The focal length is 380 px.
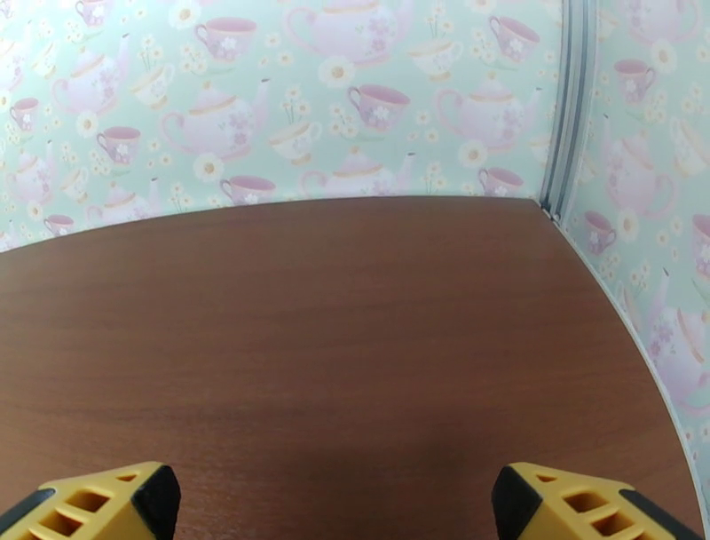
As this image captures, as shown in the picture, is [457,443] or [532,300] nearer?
[457,443]

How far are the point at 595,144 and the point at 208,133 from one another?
46.5cm

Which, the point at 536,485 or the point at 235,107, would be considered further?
the point at 235,107

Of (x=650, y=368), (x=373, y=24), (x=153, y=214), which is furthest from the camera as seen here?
(x=153, y=214)

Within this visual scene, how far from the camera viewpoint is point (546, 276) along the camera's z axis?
0.979ft

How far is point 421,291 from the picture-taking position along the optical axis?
0.289m

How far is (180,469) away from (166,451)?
0.016 meters

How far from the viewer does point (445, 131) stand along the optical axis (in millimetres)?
399

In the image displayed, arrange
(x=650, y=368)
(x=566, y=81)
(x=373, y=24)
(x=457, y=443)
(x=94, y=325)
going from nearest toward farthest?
(x=457, y=443), (x=650, y=368), (x=94, y=325), (x=373, y=24), (x=566, y=81)

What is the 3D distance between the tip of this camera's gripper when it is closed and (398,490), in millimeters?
103

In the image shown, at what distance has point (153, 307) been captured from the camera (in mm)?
285

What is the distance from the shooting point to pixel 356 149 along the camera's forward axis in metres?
0.411

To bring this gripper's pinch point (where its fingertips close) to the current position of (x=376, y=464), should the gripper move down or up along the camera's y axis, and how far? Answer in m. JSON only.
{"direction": "down", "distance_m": 0.041}

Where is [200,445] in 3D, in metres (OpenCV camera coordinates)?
(-0.087, 0.088, 0.195)

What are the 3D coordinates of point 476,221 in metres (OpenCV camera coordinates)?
(0.133, -0.077, 0.367)

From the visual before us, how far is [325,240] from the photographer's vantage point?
345 millimetres

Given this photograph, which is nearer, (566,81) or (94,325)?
(94,325)

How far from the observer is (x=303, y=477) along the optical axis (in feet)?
0.598

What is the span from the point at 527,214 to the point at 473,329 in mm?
204

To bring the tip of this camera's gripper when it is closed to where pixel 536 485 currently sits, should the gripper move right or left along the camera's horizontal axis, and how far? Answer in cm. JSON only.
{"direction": "right", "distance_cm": 4.4}

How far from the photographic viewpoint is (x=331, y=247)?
1.107 feet

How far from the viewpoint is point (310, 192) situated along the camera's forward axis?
1.455 ft

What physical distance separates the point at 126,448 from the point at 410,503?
173mm

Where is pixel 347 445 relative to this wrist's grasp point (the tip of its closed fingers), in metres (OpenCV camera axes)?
(-0.002, 0.034, 0.107)

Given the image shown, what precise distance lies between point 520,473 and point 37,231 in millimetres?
661

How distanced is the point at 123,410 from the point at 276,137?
0.325m

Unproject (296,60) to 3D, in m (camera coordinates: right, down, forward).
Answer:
(-0.054, -0.251, 0.338)
